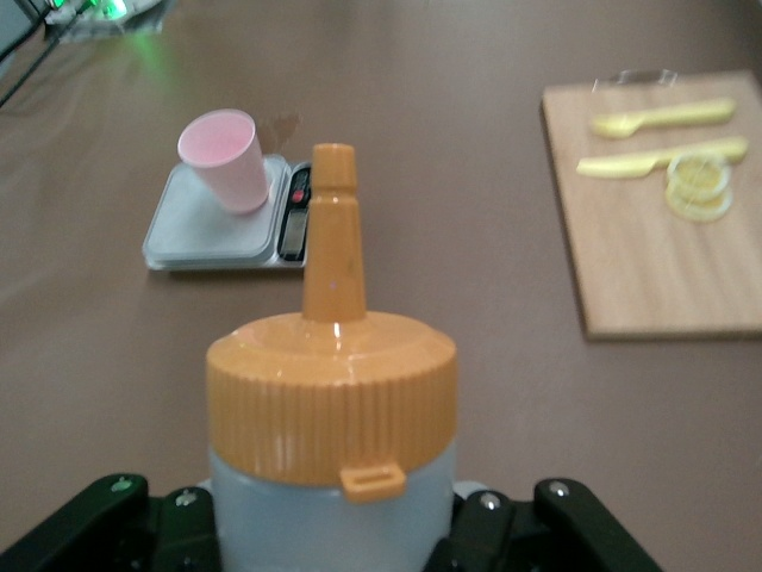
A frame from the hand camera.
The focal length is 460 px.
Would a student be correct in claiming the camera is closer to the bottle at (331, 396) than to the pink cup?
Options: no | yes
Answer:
yes
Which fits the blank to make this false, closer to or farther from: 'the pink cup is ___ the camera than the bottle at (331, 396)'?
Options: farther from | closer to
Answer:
closer to
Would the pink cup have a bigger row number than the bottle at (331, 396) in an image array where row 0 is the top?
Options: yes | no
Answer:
no
